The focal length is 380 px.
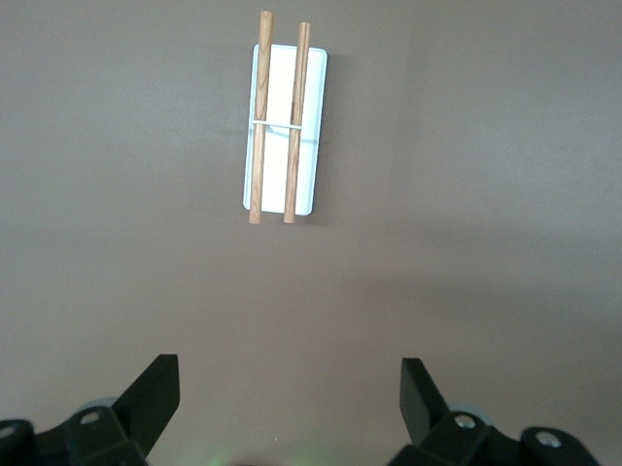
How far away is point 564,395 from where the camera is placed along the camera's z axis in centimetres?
62.0

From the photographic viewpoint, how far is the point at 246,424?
2.150ft

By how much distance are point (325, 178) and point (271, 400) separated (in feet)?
1.27

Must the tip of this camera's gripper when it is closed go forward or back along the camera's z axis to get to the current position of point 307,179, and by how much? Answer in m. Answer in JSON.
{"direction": "forward", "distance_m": 0.403}

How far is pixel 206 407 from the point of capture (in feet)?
2.14

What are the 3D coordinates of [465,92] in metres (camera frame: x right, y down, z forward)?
(0.219, -0.210, 0.543)

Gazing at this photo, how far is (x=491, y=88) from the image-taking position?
54.1 centimetres

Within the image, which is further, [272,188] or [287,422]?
[287,422]

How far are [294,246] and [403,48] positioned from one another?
13.05 inches

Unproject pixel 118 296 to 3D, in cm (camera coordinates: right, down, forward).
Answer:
(-32.5, 9.9, 62.0)

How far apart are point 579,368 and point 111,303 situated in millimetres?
780

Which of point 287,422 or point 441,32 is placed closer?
point 441,32

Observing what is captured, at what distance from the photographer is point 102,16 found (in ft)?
1.78

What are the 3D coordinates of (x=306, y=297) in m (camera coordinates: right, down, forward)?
(-0.012, 0.098, 0.609)

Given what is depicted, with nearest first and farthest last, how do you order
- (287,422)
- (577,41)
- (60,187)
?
(577,41) → (60,187) → (287,422)

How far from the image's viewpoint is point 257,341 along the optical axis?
626mm

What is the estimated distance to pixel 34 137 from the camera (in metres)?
0.58

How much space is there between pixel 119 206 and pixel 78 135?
0.401ft

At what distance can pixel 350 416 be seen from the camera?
64.4 cm

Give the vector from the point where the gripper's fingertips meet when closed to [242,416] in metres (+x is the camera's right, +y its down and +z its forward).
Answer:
(-0.114, 0.249, 0.488)

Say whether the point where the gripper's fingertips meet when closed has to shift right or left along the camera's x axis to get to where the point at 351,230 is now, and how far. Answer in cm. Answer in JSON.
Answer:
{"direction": "right", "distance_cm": 6.8}

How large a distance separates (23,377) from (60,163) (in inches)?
15.11

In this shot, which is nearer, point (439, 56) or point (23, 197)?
point (439, 56)

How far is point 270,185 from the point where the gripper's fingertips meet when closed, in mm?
433

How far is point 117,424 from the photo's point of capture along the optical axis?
0.10 meters

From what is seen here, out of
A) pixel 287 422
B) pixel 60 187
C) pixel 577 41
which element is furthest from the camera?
pixel 287 422

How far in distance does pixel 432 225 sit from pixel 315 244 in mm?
184
